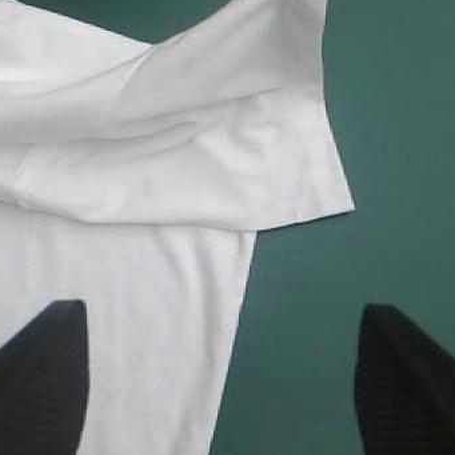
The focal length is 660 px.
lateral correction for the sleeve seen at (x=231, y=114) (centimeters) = 0.7 right
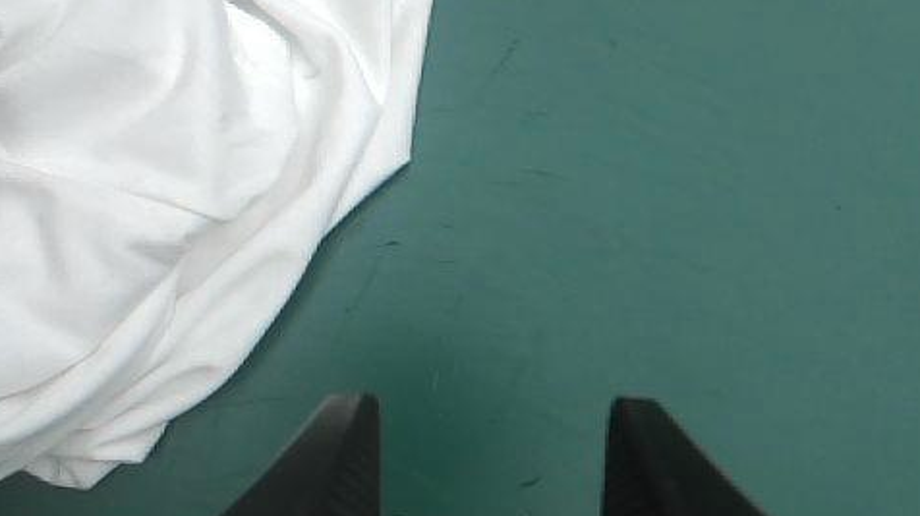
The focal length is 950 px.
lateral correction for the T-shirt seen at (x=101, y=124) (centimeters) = 11.3 left
